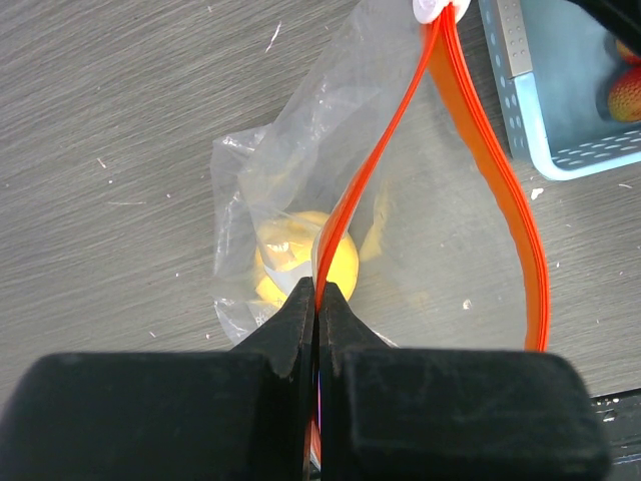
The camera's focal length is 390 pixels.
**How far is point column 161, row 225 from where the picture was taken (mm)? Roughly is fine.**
approx. 353 millimetres

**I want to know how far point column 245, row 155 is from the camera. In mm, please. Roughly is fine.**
approx. 328 millimetres

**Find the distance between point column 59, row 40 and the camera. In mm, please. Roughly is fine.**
approx. 326 millimetres

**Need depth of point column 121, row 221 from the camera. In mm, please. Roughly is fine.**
approx. 357 millimetres

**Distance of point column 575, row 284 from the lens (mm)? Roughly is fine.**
approx. 321 millimetres

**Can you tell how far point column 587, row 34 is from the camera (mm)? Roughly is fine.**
approx. 279 millimetres

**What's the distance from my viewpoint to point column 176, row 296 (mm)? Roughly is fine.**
approx. 367 millimetres

